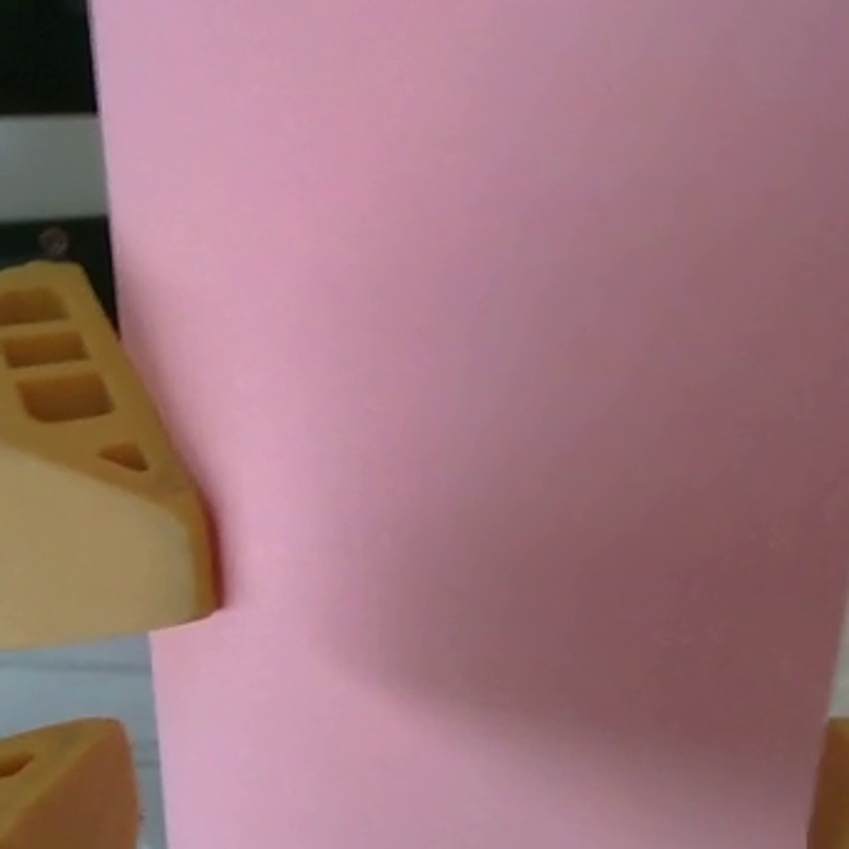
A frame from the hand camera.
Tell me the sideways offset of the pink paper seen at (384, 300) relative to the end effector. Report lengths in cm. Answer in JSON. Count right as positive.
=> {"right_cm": -0.8}
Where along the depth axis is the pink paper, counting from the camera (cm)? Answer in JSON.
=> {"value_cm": 8.8}
